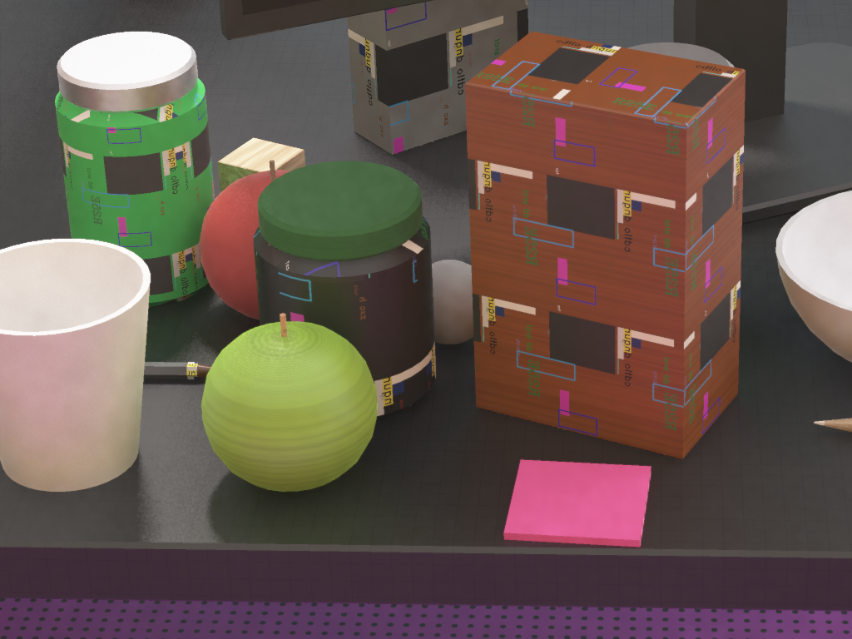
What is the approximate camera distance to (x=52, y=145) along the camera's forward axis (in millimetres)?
1433

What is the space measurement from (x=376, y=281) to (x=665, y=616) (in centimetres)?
105.7

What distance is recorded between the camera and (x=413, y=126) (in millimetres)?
1404

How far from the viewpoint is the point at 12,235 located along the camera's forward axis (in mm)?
1338

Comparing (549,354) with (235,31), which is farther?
(235,31)

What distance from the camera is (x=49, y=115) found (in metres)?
1.468

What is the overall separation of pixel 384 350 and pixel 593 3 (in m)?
0.499

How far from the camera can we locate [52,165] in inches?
55.53

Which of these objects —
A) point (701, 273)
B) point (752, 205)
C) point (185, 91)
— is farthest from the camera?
point (752, 205)

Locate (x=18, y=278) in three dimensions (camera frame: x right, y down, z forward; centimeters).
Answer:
(-18.0, -1.8, 114.4)

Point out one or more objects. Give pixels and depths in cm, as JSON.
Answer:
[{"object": "jar", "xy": [138, 153], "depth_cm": 121.8}]

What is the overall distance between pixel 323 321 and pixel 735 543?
20.6 cm

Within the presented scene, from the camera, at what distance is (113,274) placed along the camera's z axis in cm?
114.0

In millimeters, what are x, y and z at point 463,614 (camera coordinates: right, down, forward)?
(31, 244, 2139)

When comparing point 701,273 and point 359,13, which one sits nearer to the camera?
point 701,273

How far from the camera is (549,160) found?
108.8cm

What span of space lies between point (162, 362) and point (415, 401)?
0.407 feet

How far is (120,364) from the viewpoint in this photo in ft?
3.604
